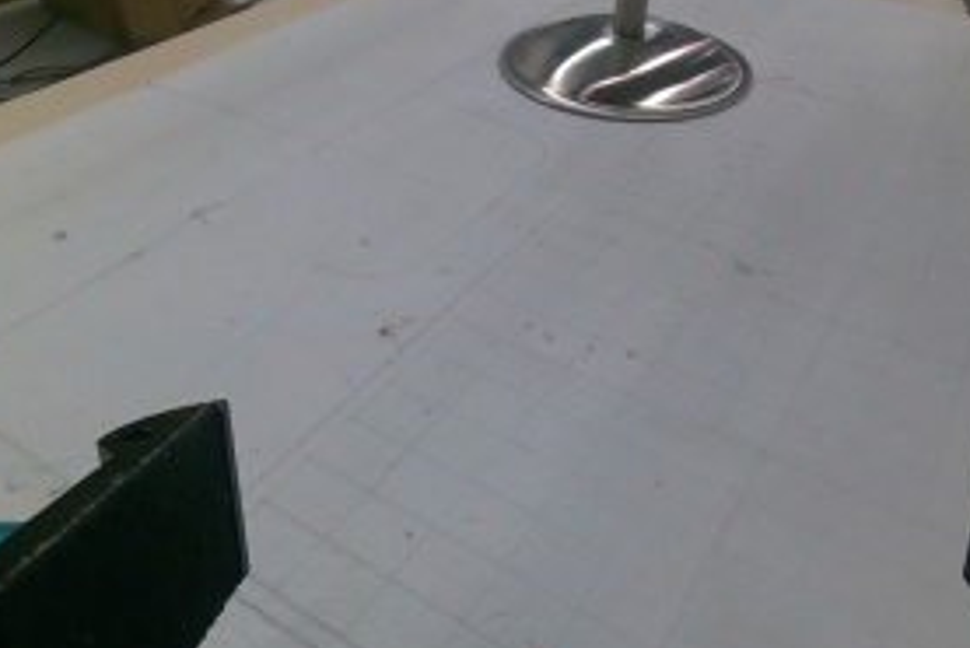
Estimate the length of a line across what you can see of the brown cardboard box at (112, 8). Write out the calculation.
Actual span ≈ 42.3 cm
Opposite edges: (50, 8), (208, 8)
Span in pixels = 208 - 50 = 158 px
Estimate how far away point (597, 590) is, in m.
0.206
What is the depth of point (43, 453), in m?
0.233
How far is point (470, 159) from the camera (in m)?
0.371
